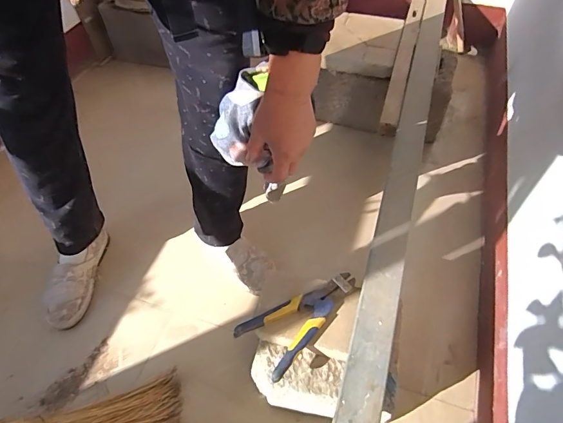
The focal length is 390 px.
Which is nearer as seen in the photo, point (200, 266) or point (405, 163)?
point (405, 163)

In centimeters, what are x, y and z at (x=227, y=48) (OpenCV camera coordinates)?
(-7.3, -21.7, 51.9)

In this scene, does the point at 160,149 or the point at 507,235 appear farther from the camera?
the point at 160,149

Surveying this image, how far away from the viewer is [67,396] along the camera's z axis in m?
0.724

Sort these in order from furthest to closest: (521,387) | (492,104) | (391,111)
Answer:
(492,104) > (391,111) > (521,387)

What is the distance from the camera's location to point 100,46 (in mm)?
1359

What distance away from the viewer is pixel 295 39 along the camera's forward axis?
40.3cm

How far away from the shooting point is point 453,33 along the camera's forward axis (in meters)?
1.358

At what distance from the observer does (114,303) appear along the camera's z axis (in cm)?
104.8

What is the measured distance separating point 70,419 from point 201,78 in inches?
21.80

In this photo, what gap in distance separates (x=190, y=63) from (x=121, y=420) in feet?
1.903

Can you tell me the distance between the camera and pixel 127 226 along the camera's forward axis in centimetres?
114.8

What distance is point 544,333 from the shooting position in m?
0.497

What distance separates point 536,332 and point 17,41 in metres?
0.795

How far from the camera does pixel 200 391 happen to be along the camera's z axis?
28.88 inches

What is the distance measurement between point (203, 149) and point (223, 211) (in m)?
0.154

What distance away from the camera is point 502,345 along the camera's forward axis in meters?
0.629

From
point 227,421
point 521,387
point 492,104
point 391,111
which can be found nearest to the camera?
point 521,387

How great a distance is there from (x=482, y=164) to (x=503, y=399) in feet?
2.175

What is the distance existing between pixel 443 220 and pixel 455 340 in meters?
0.315

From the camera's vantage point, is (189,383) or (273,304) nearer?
(273,304)

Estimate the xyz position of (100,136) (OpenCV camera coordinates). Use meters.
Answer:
(-0.542, -0.225, 1.169)

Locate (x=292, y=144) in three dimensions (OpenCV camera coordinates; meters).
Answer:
(0.013, -0.081, 0.474)
